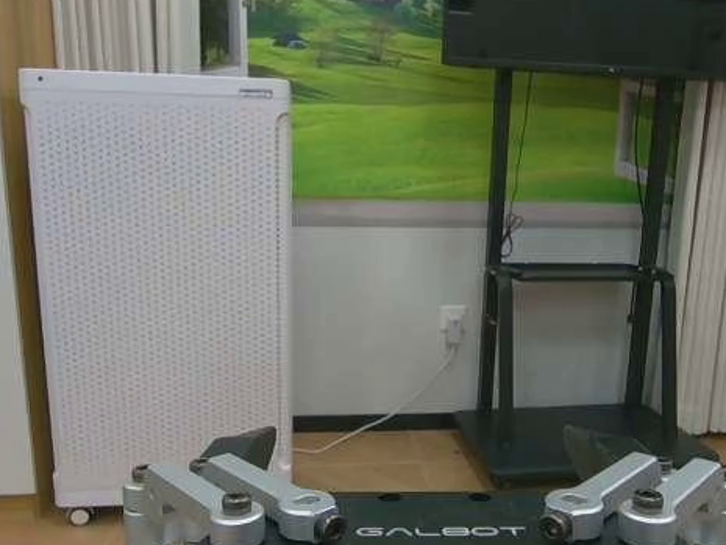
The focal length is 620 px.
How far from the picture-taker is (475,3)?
1614 mm

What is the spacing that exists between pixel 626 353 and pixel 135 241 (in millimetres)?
1643

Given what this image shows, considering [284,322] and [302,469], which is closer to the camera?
[284,322]

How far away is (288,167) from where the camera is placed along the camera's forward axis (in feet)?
4.65

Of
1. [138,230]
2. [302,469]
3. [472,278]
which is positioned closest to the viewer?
[138,230]

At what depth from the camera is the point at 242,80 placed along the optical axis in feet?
4.34

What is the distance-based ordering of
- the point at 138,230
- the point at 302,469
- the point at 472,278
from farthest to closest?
1. the point at 472,278
2. the point at 302,469
3. the point at 138,230

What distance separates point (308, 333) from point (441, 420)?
55.1 cm

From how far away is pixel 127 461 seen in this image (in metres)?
1.44

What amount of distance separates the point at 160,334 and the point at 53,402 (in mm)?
296

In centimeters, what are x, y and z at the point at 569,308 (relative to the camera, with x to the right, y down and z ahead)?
(70.4, 12.3, 206.3)

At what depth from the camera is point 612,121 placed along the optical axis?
1.96 m

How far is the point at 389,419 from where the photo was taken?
2.07m

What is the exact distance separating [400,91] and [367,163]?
9.39 inches

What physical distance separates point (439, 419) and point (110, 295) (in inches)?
46.02

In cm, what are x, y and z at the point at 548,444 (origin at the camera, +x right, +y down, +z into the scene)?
(55.4, 51.3, 178.7)

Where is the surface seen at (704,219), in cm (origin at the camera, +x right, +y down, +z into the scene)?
(107.9, -16.8, 189.1)

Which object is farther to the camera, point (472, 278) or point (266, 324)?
point (472, 278)

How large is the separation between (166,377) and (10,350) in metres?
0.36

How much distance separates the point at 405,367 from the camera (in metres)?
2.05

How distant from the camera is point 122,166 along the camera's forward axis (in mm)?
1364

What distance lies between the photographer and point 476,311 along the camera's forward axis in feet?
6.69

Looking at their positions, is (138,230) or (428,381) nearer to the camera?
(138,230)
